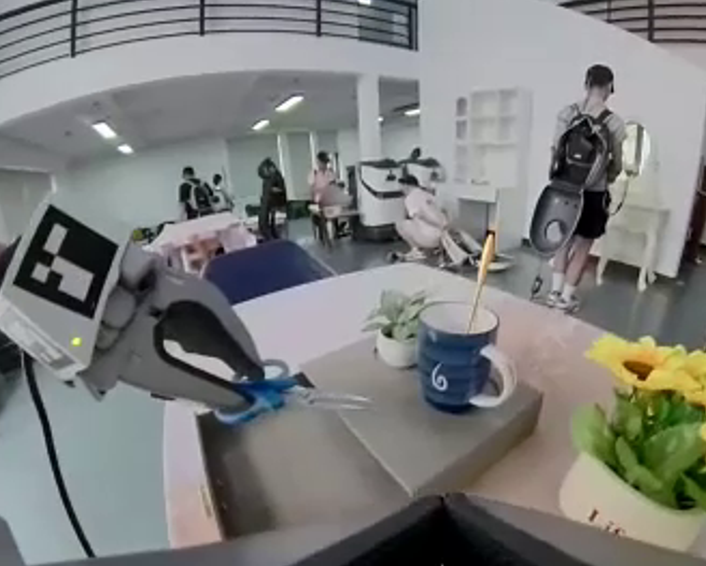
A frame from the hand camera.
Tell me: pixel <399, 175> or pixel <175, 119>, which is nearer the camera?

Pixel <399, 175> sits closer.

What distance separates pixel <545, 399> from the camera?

Roughly 34 cm.

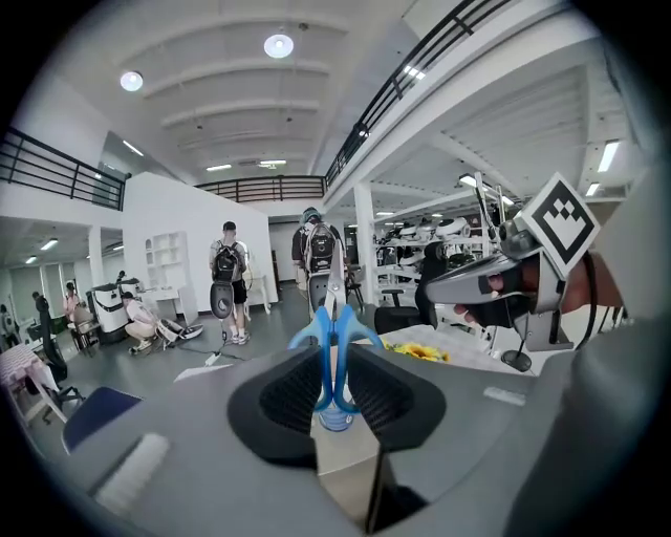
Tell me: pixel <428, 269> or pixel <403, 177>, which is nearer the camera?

Pixel <428, 269> sits closer.

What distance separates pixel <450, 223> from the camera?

Roughly 142 cm.

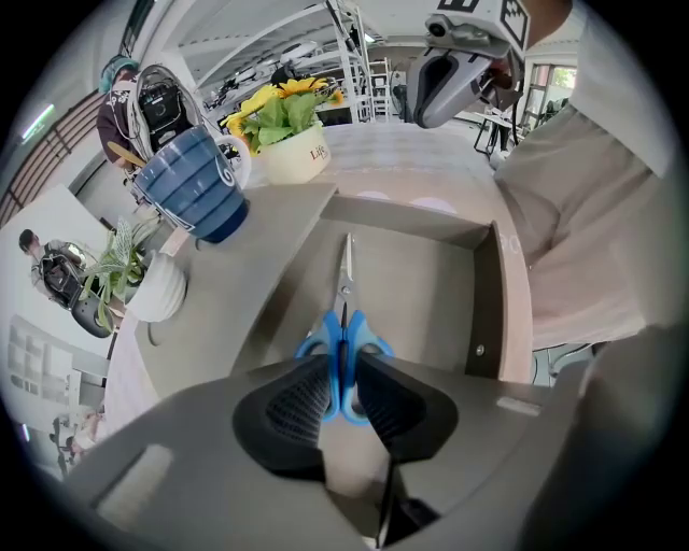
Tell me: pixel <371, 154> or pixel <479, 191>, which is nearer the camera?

Pixel <479, 191> sits closer.

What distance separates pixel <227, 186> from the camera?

Roughly 11 cm.

